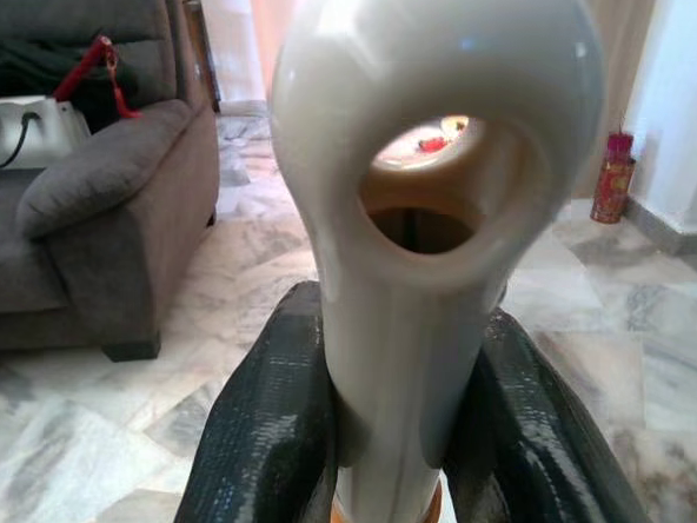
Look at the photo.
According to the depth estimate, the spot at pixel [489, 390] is 7.2 cm from the camera.
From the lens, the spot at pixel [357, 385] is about 6.4 cm away.
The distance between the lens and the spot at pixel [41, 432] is 106.7 cm.
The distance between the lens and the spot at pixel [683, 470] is 91.3 cm.
